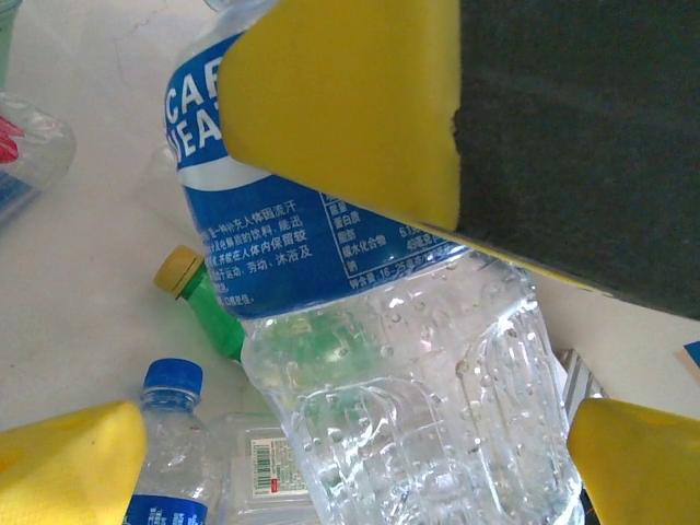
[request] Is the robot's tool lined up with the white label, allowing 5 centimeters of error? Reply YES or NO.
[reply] NO
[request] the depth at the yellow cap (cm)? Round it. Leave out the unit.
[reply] 26
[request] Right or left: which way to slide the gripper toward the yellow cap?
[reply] left
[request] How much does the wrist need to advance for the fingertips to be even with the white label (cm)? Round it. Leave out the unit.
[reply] 8
